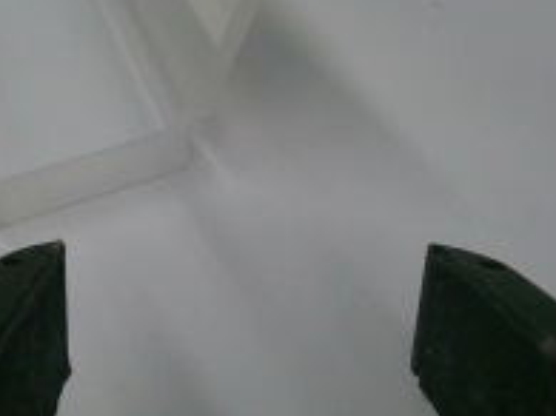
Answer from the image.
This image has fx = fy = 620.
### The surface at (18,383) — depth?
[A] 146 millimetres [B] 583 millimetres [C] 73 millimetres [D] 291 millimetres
C

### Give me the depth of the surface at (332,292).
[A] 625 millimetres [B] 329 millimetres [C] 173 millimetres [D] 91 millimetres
C

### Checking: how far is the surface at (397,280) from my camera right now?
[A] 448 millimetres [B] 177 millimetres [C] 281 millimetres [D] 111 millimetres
B

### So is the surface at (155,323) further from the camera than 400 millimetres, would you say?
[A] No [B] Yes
A

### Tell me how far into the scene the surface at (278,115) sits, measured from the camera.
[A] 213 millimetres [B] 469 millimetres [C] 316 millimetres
A

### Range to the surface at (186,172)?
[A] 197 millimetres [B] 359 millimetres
A

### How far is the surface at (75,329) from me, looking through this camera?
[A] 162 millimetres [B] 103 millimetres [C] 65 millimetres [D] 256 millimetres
A

